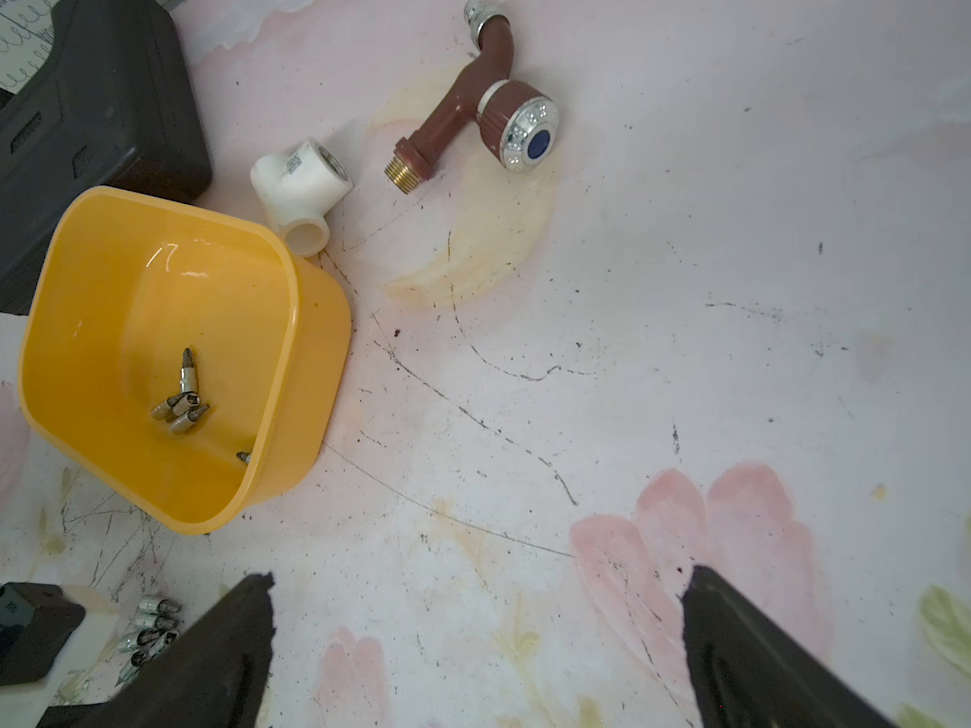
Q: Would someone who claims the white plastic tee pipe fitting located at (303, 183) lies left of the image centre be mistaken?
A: no
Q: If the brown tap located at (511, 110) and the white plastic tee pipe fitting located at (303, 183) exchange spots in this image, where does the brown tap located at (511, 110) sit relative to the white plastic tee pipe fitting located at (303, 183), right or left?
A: left
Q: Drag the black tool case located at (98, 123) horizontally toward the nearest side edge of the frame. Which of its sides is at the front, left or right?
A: left
